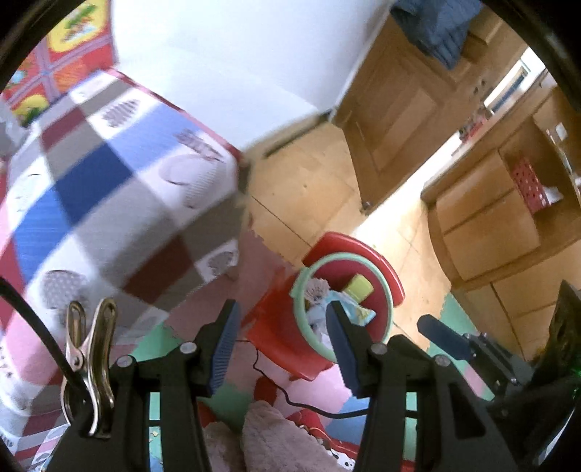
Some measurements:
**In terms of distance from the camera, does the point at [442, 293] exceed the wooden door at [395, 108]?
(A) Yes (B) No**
A

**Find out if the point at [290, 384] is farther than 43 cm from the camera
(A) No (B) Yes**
B

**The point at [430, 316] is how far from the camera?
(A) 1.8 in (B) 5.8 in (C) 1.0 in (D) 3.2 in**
B

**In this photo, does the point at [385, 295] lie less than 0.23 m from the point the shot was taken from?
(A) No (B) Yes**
A

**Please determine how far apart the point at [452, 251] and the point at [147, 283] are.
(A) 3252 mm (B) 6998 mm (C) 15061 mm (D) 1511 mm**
D

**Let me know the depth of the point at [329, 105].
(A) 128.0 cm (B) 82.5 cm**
A

